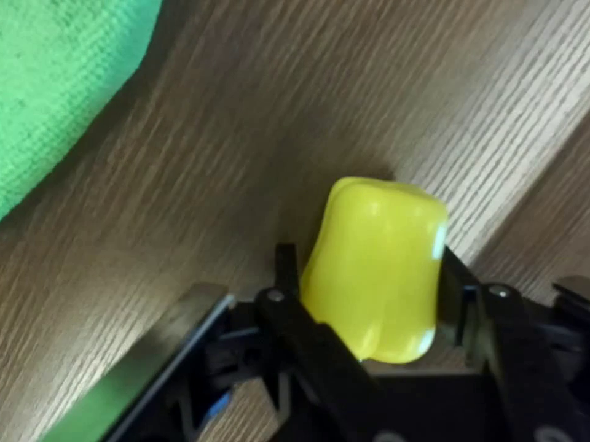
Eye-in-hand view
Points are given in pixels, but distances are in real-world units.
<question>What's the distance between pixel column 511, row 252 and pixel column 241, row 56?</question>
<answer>Roughly 13.6 cm</answer>
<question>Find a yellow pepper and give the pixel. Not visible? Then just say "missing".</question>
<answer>column 377, row 270</answer>
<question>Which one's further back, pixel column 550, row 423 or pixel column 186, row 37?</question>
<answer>Pixel column 186, row 37</answer>
